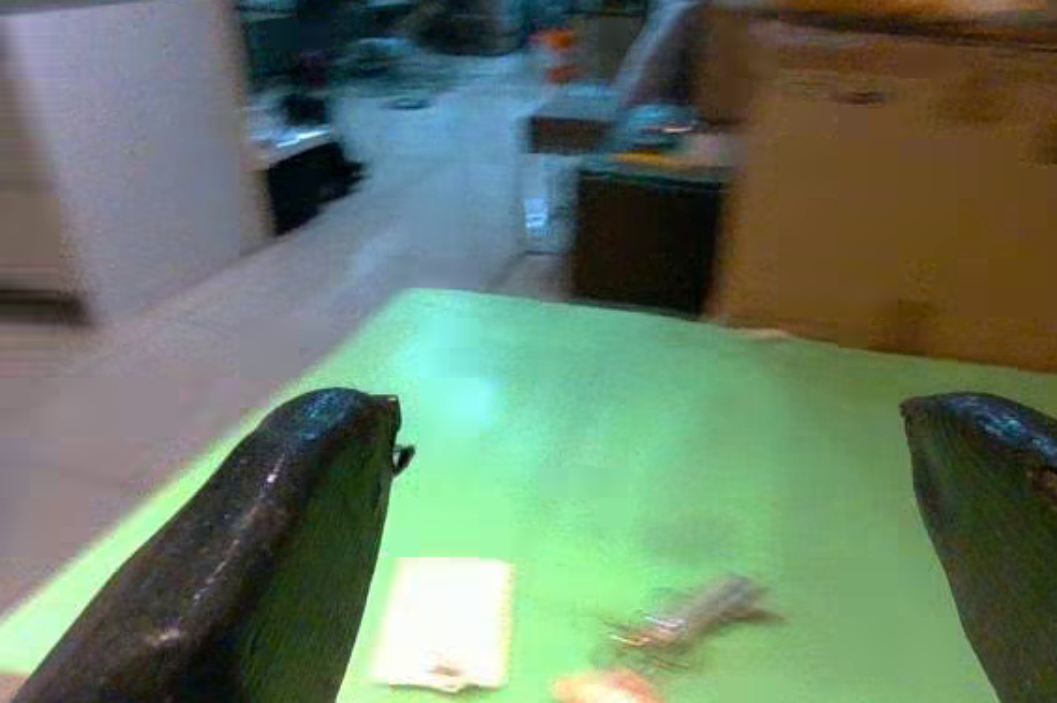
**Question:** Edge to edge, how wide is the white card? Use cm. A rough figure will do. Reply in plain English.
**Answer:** Roughly 6 cm.

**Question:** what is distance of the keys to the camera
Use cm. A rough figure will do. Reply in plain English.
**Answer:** Maybe 38 cm.

